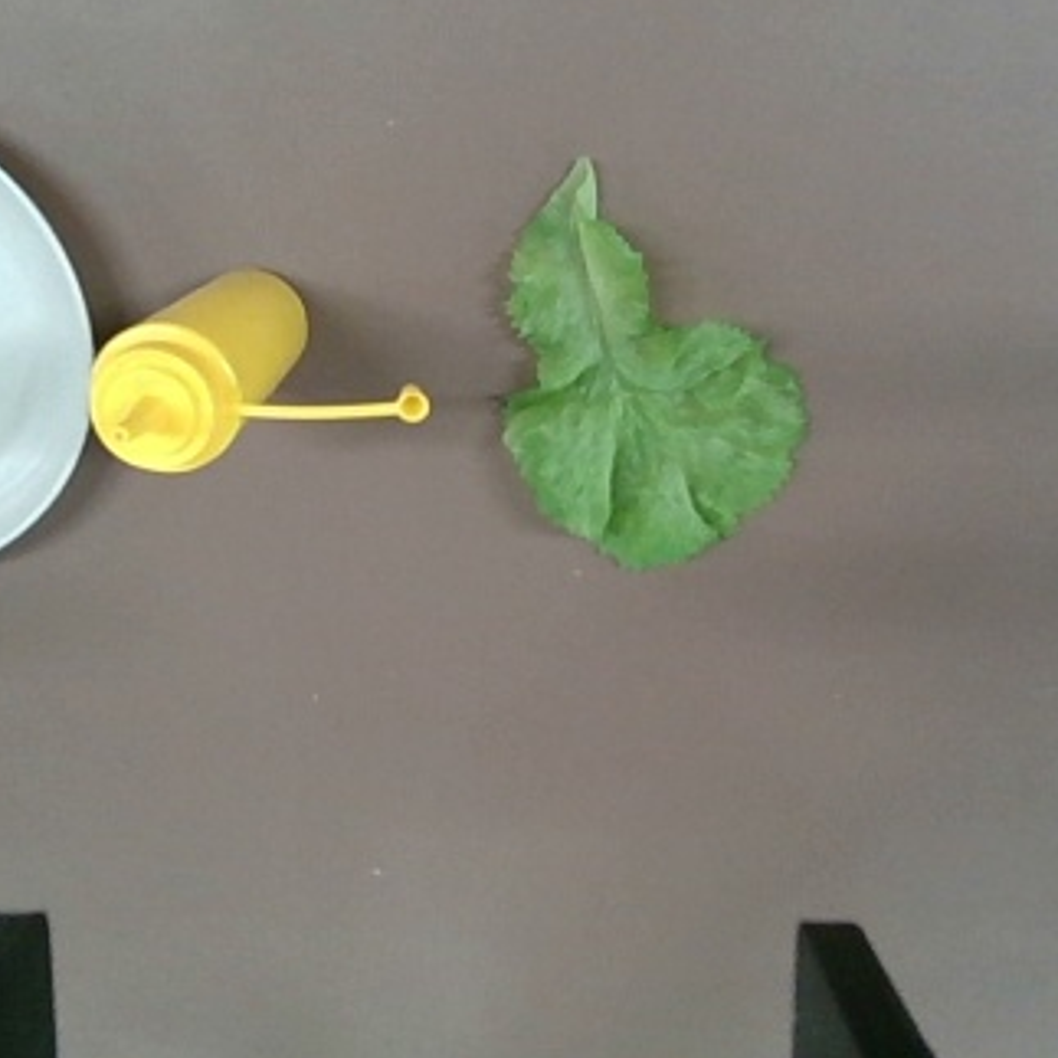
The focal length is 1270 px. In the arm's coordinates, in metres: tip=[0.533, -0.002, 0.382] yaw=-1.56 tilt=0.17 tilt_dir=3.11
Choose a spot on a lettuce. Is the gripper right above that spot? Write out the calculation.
Lettuce: pixel (643, 388)
Where the gripper would land: (490, 374)
Offset right in the picture ≈ 0.063 m
Offset up in the picture ≈ -0.004 m
Picture right, in the arm's axes = (cos(yaw), sin(yaw)) = (cos(-1.56), sin(-1.56)) = (0.011, -1.000)
Picture up, in the arm's axes = (-sin(yaw), cos(yaw)) = (1.000, 0.011)
Move = offset right * picture right + offset up * picture up = 0.063 * (0.011, -1.000) + (-0.004) * (1.000, 0.011) = (-0.003, -0.063) m
Target = tip + move = (0.533, -0.002) + (-0.003, -0.063) = (0.530, -0.065) m
Length of the move = sqrt((-0.003)^2 + (-0.063)^2) = 0.063 m
Lined up (within 0.02 m)? 0.063 >= 0.02, so no
